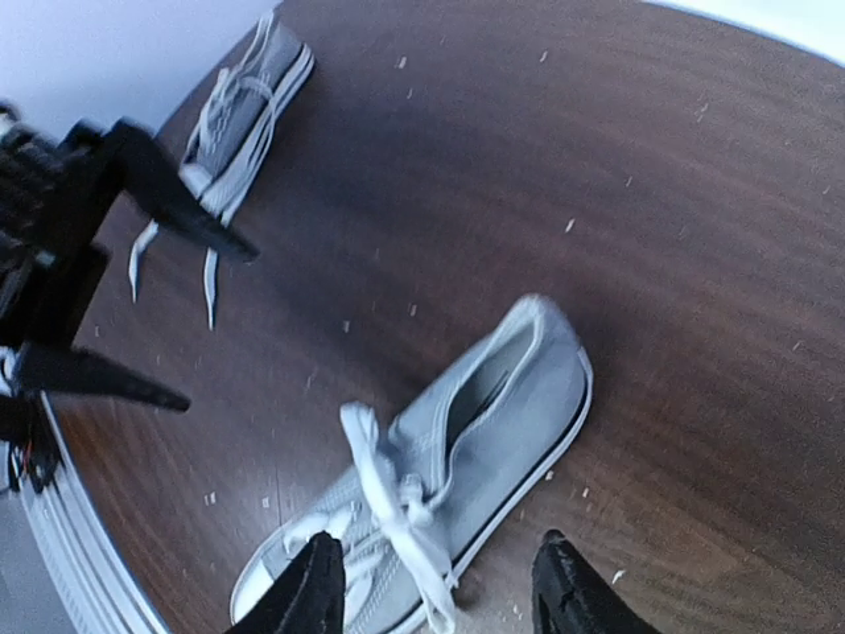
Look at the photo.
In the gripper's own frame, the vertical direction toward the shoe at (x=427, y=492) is down.
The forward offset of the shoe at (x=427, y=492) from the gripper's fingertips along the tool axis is 7.4 cm.
